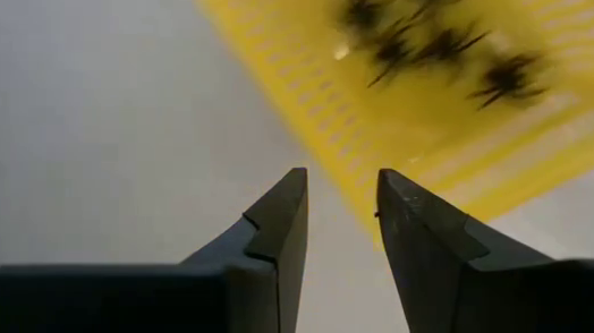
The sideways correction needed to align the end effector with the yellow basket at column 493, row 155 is 6.7 cm right.
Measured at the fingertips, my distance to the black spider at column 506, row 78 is 10.4 cm.
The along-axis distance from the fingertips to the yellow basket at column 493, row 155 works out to 5.1 cm.
